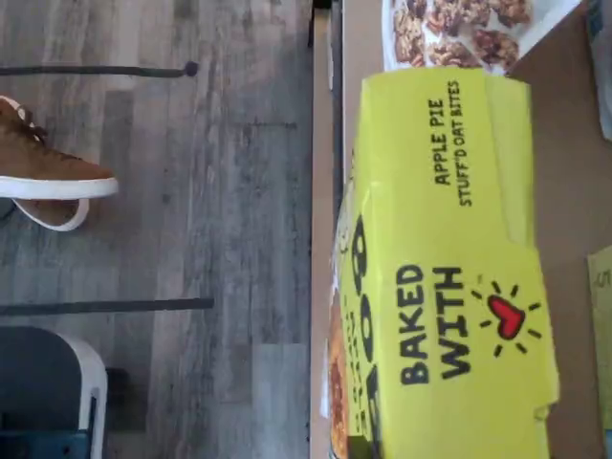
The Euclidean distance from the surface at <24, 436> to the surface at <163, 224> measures 48.5 cm.
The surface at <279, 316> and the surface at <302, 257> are 11.2 cm apart.
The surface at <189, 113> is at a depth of 108.6 cm.
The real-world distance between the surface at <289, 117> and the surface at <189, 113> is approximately 18.7 cm.
